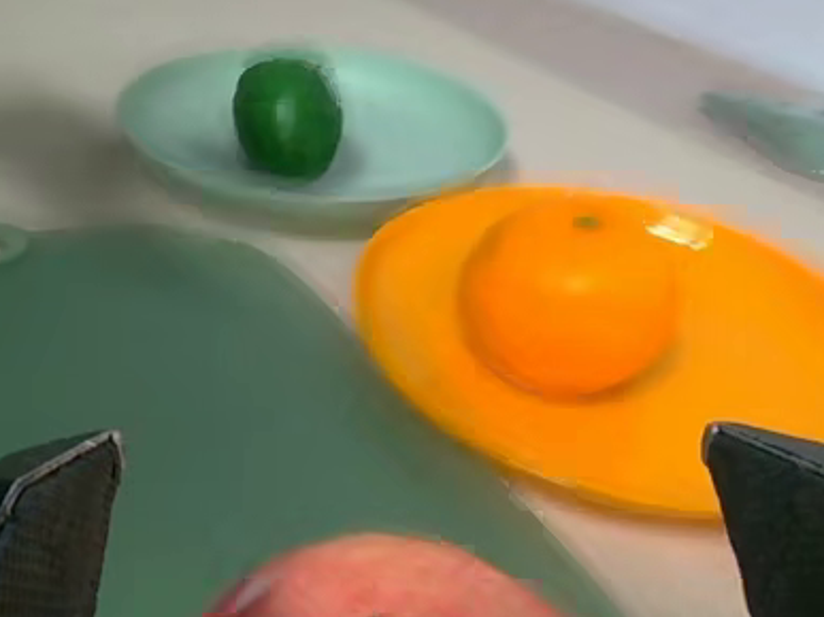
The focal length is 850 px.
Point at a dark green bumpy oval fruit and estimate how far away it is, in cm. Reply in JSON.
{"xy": [288, 115], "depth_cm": 38.5}
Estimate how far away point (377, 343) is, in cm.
28.7
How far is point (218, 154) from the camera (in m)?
0.428
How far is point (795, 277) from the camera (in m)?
0.352
